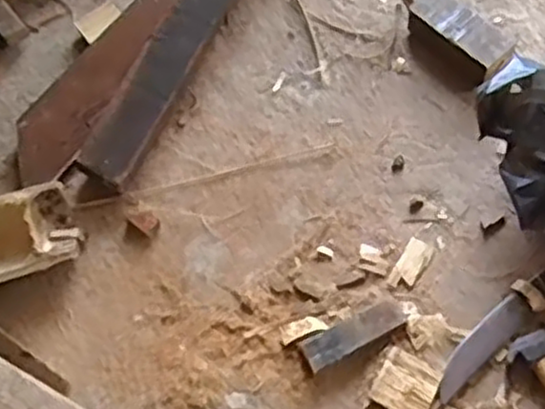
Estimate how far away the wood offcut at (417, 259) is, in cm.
82.5
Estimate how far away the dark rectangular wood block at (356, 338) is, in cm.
77.0
